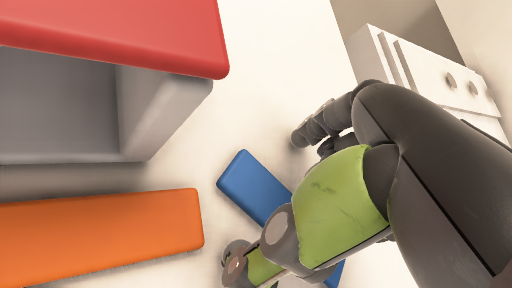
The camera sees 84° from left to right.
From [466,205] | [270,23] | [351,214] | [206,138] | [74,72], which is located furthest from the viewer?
[270,23]

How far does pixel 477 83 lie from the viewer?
0.529m

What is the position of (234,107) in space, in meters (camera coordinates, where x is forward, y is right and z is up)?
(0.188, -0.014, 0.024)

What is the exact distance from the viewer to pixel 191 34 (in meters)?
0.076

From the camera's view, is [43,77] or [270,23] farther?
[270,23]

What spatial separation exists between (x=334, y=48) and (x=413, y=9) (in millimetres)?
1095

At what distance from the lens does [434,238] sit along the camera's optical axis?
6.1cm

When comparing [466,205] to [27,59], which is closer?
[466,205]

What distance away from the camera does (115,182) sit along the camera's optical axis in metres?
0.132

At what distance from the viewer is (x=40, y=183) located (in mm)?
116

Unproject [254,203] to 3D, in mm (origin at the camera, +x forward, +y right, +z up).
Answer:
(161, -1, -33)

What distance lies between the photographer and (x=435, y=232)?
6.1cm

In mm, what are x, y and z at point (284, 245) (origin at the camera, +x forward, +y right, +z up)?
(97, 10, -34)

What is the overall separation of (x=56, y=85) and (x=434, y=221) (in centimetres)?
14.7

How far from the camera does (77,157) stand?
0.396 feet

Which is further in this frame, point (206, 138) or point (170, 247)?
point (206, 138)

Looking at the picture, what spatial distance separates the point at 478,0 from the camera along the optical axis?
573mm

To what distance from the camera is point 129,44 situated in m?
0.065

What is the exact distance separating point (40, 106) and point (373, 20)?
1.411 metres

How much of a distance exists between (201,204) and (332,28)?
0.241 meters

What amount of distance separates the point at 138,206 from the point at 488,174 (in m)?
0.122

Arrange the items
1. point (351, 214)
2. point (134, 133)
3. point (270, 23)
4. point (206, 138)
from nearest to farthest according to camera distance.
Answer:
point (351, 214)
point (134, 133)
point (206, 138)
point (270, 23)
